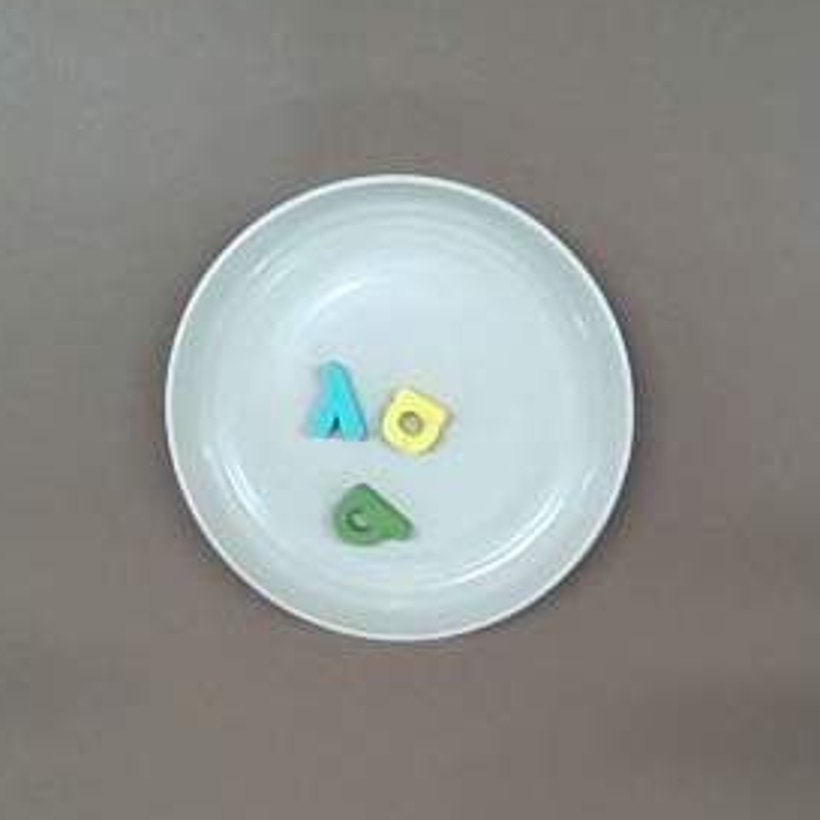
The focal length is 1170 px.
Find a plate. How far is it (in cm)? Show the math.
Pixel: (419, 283)
Opposite edges: (166, 406), (632, 406)
Span in pixels = 632 - 166 = 466 px
Actual span ~ 19.8 cm
Depth = focal length * actual span / span in pixels = 1170 * 19.8 / 466 = 49.7 cm
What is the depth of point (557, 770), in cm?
55.6
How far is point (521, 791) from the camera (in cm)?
55.9
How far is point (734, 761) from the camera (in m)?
0.553
